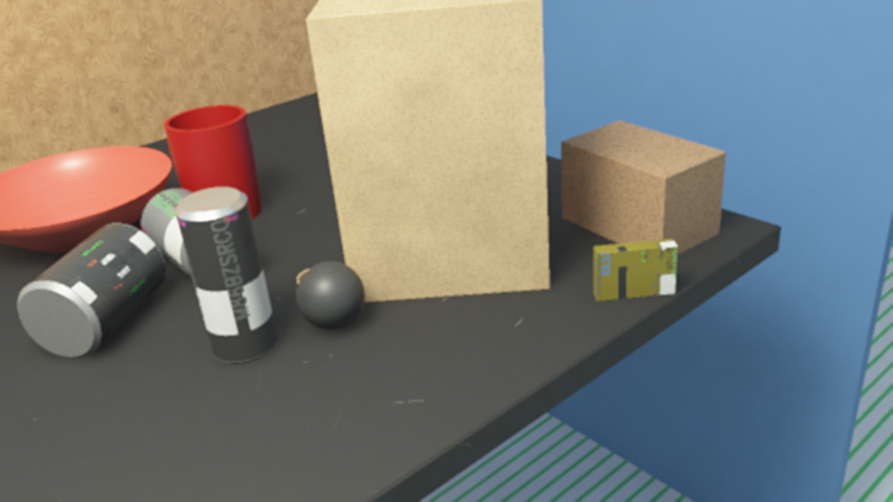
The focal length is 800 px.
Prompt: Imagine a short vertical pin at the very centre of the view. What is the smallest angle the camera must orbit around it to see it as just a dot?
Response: 62 degrees

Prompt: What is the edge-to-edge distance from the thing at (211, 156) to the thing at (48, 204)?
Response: 8 mm

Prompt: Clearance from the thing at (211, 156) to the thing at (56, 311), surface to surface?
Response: 125 mm

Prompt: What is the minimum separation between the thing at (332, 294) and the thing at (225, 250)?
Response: 21 mm

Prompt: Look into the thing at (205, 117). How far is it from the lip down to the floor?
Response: 109 mm

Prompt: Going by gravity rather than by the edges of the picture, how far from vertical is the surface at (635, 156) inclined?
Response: 90 degrees

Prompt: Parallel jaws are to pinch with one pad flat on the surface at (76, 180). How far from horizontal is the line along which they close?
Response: 47 degrees

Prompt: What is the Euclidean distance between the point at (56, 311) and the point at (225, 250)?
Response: 165 mm

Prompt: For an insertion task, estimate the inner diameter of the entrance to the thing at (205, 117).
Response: 76 mm

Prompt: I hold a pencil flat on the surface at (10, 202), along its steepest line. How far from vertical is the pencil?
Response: 47 degrees

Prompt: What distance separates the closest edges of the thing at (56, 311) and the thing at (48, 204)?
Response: 49 mm

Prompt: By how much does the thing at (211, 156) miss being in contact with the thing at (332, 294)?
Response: 216 mm

